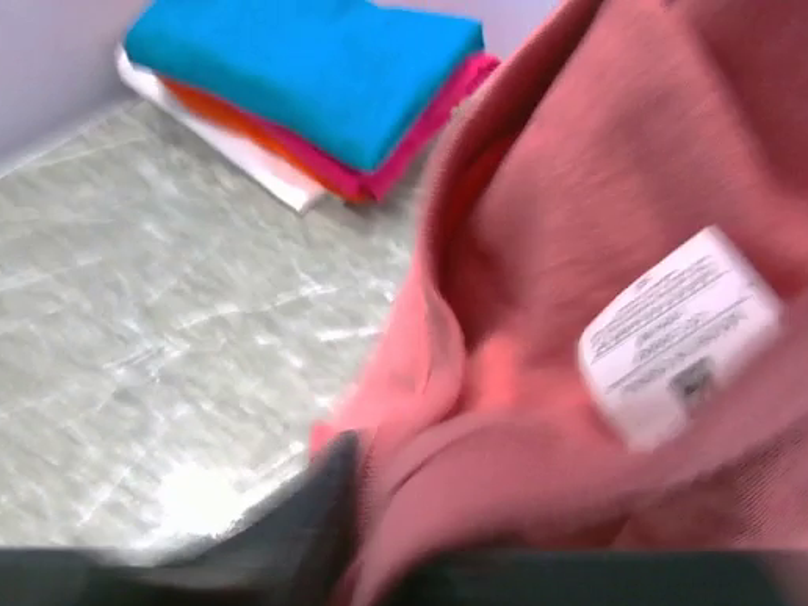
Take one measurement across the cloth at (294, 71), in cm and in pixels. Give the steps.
Physical size ≈ 24.7 cm
Endpoints: (126, 41), (431, 97)
Apparent size = sqrt((431 - 126)^2 + (97 - 41)^2) = 310 px
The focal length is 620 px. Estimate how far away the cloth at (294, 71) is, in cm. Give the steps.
Distance = focal length * physical size / apparent size = 620 * 24.7 / 310 = 49.4 cm
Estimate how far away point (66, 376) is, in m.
0.414
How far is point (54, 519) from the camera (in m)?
0.363
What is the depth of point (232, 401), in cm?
41.6
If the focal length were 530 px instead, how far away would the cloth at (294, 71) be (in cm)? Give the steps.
Distance = focal length * physical size / apparent size = 530 * 24.7 / 310 = 42.2 cm
